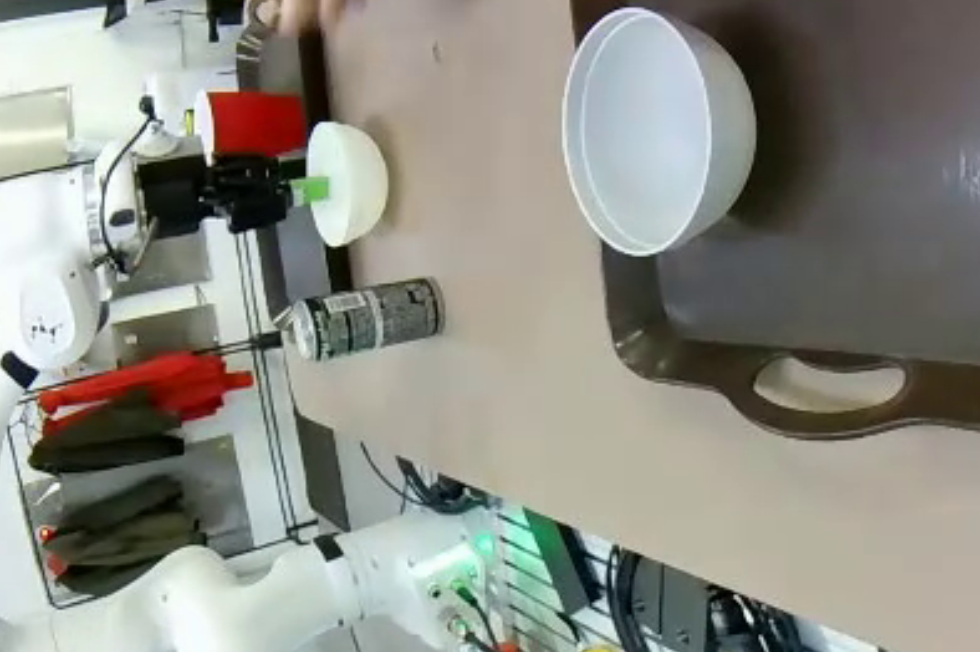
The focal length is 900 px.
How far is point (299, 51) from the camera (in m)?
0.812
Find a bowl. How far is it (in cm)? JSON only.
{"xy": [660, 110], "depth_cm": 42.5}
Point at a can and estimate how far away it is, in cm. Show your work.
Position in the image: (399, 312)
Edges: (292, 335), (440, 305)
Apparent size = √((440 − 292)² + (335 − 305)²) = 151 px
Real size ≈ 12.4 cm
Depth = focal length × real size / apparent size = 900 × 12.4 / 151 = 73.9 cm
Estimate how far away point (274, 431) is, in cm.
421.5
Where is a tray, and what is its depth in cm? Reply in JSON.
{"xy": [919, 230], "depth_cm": 34.0}
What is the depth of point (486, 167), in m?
0.614
